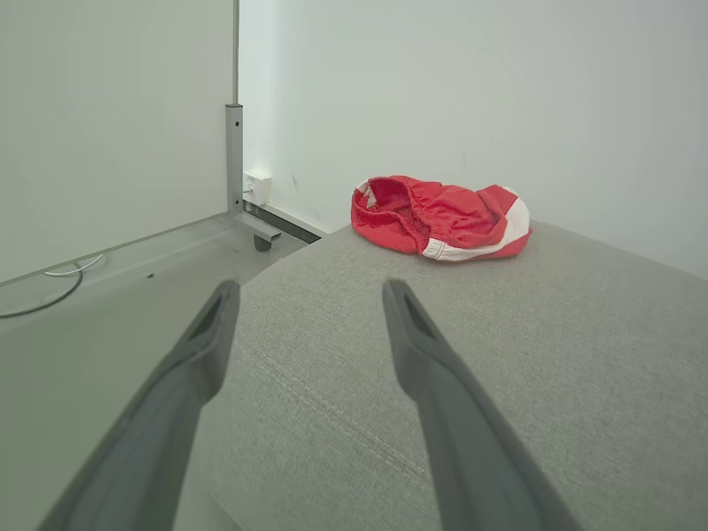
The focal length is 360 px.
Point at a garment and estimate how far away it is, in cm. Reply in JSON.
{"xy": [439, 218], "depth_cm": 40.6}
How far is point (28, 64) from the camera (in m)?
0.57
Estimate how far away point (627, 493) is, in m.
0.20
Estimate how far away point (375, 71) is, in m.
0.79
